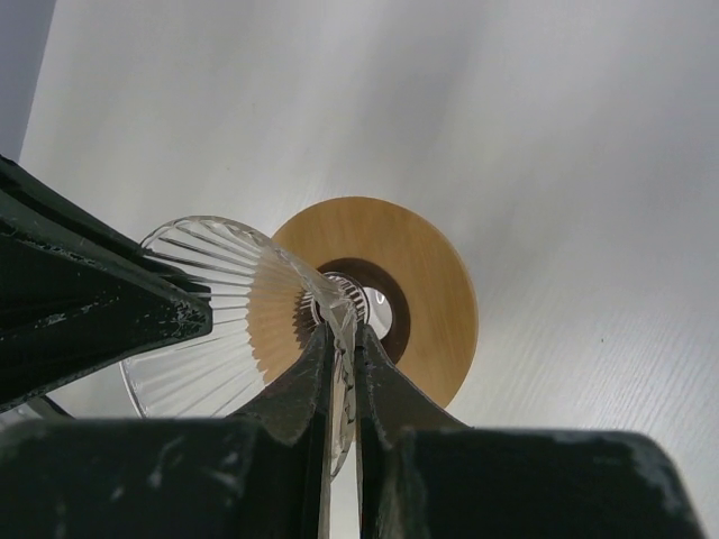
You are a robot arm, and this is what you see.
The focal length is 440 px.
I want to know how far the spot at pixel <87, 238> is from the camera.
137 millimeters
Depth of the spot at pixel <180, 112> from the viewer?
428 millimeters
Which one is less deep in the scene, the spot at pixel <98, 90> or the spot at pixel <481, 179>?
the spot at pixel <481, 179>
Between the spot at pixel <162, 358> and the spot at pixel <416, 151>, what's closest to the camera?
the spot at pixel <162, 358>
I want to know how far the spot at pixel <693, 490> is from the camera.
285 millimeters
